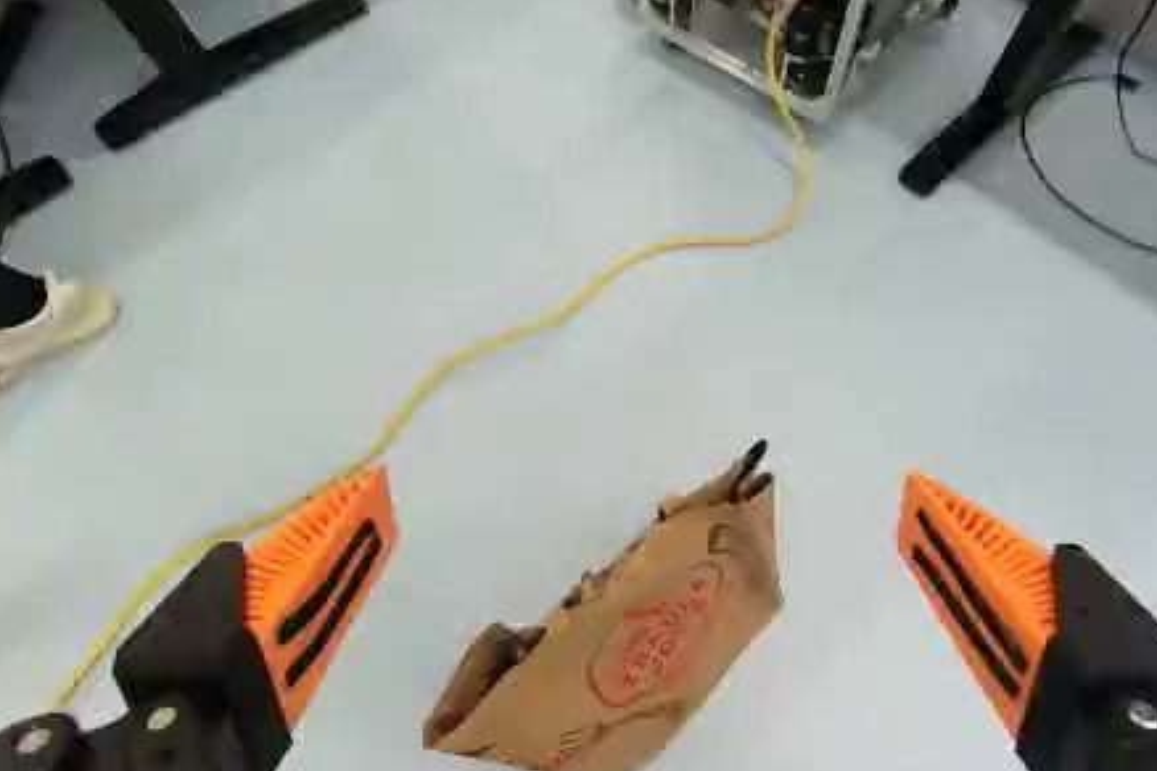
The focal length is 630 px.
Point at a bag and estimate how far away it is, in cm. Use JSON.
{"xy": [651, 650], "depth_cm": 65.1}
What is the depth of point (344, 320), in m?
1.019
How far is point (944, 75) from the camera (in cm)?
122.5
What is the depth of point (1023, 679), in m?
0.121
